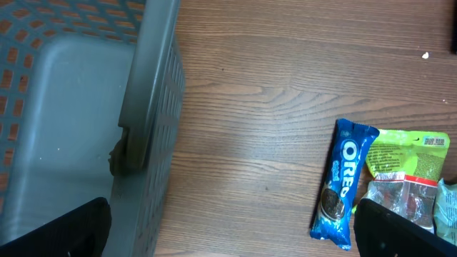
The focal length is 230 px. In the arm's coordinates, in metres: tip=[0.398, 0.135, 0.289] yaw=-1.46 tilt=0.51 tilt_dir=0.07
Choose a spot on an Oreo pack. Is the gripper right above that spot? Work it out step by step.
Oreo pack: at (354, 138)
Spot straight below the gripper: (225, 158)
Error right in the image: about 0.204 m
Error up in the image: about 0.034 m
Image right, in the arm's axes = (cos(yaw), sin(yaw)) = (cos(-1.46), sin(-1.46)) = (0.111, -0.994)
Image up, in the arm's axes = (-sin(yaw), cos(yaw)) = (0.994, 0.111)
Move = error right * image right + error up * image up = 0.204 * (0.111, -0.994) + 0.034 * (0.994, 0.111) = (0.056, -0.199) m
Goal = tip + move = (0.398, 0.135) + (0.056, -0.199) = (0.454, -0.064) m
Distance to move = sqrt(0.056^2 + (-0.199)^2) = 0.207 m
Lined up (within 0.02 m)? 0.207 >= 0.02, so no
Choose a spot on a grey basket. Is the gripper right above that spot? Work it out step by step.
Grey basket: at (93, 72)
Spot straight below the gripper: (225, 158)
Error right in the image: about -0.221 m
Error up in the image: about 0.140 m
Image right, in the arm's axes = (cos(yaw), sin(yaw)) = (cos(-1.46), sin(-1.46)) = (0.111, -0.994)
Image up, in the arm's axes = (-sin(yaw), cos(yaw)) = (0.994, 0.111)
Move = error right * image right + error up * image up = -0.221 * (0.111, -0.994) + 0.140 * (0.994, 0.111) = (0.115, 0.235) m
Goal = tip + move = (0.398, 0.135) + (0.115, 0.235) = (0.513, 0.370) m
Distance to move = sqrt(0.115^2 + 0.235^2) = 0.262 m
Lined up (within 0.02 m)? 0.262 >= 0.02, so no
